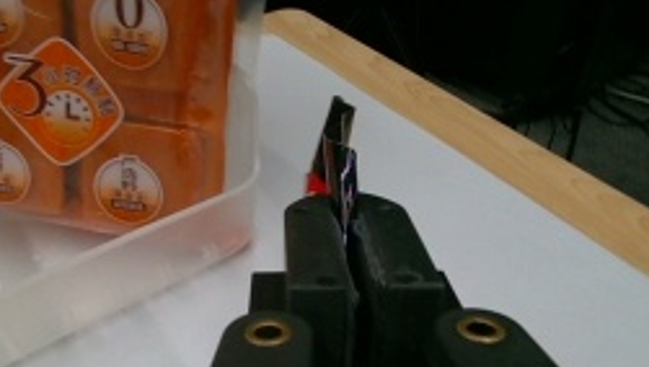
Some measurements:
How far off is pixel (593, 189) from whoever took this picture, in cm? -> 38 cm
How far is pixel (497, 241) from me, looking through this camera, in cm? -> 31 cm
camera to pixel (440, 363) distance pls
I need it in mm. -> 68 mm
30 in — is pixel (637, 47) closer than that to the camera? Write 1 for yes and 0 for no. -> 0
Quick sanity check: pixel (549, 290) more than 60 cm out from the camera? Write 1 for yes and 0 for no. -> 0
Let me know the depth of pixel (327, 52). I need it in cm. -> 52 cm
